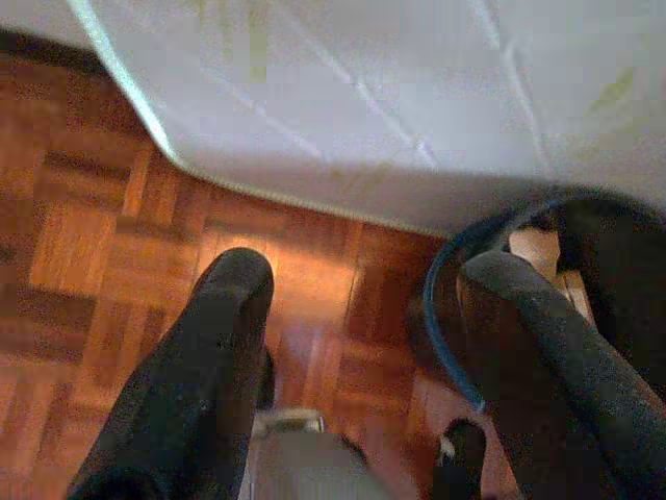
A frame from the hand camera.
<question>For the wooden parquet floor at (94, 228) and pixel (246, 75), which is farther from the camera?</question>
<answer>wooden parquet floor at (94, 228)</answer>
<question>Quick one: depth of pixel (258, 28)? Answer in cm. Number only.</question>
<answer>27.4</answer>
<question>What's the distance to pixel (342, 313) from the camera position? Answer in cm. Number only.</question>
<answer>66.4</answer>
<question>I'd like to know the distance between the wooden parquet floor at (94, 228) and pixel (562, 252). Answer in cm. Number only.</question>
<answer>66.1</answer>
<question>Determine the additional camera distance of pixel (399, 222) over pixel (562, 252). Answer in cm. Number only.</question>
<answer>11.1</answer>
<question>What is the depth value of pixel (295, 388)? Answer in cm. Number only.</question>
<answer>63.9</answer>
<question>Looking at this photo, what's the depth of pixel (81, 232)? Answer in cm. Number only.</question>
<answer>61.2</answer>
